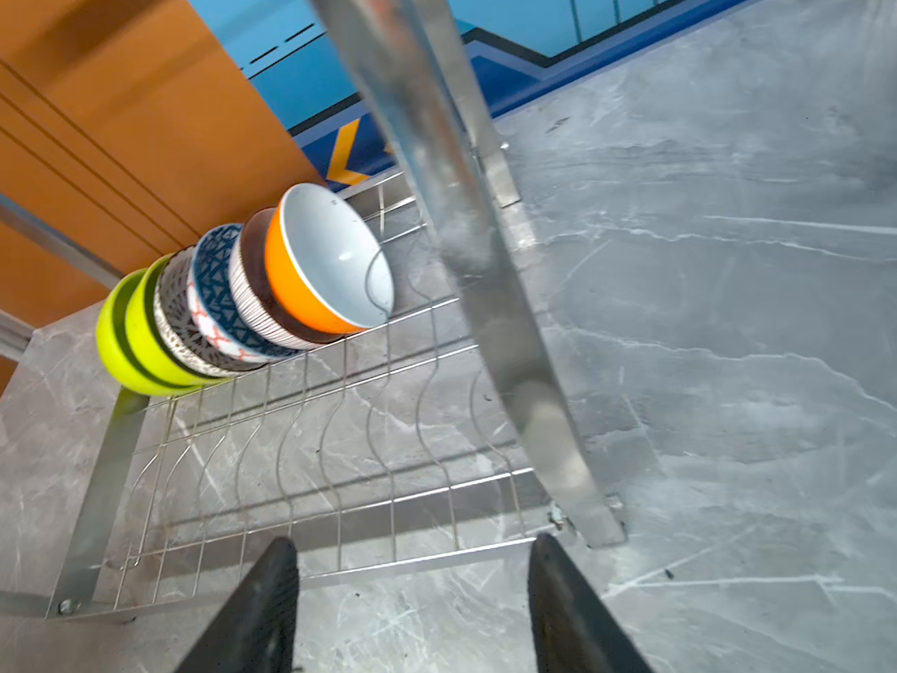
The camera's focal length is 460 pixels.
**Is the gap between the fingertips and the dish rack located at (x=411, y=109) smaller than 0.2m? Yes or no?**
yes

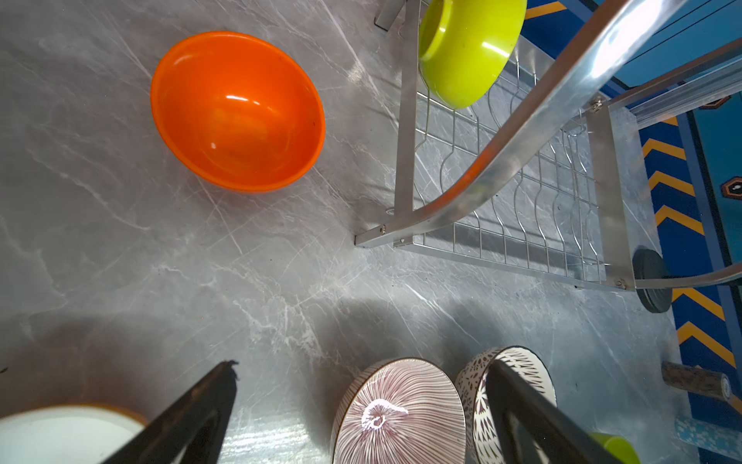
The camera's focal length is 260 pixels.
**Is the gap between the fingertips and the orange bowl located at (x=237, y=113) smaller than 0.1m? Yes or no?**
no

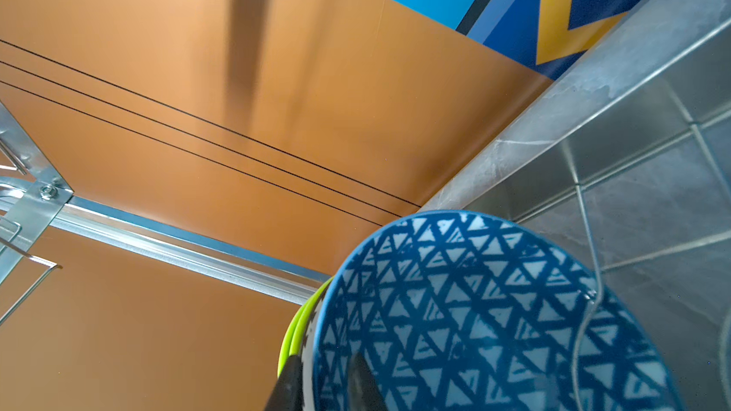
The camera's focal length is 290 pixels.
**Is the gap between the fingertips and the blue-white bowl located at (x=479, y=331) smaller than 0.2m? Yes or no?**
yes

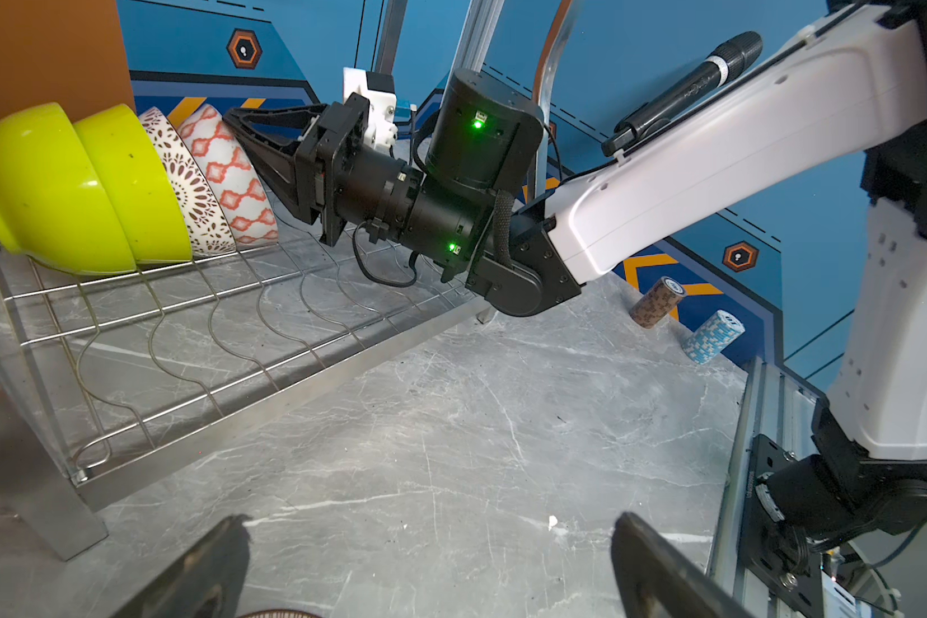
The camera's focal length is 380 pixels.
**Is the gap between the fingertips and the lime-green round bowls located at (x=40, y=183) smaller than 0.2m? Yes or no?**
no

